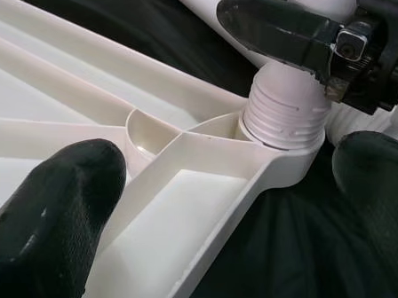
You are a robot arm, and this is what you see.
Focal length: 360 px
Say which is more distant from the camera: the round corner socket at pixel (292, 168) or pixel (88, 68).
Pixel (88, 68).
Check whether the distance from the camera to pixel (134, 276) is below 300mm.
Yes.
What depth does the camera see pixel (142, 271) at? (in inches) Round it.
6in.
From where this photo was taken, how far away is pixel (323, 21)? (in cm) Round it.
16cm.
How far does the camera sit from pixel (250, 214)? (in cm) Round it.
20cm.
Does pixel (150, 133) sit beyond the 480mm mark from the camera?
No.
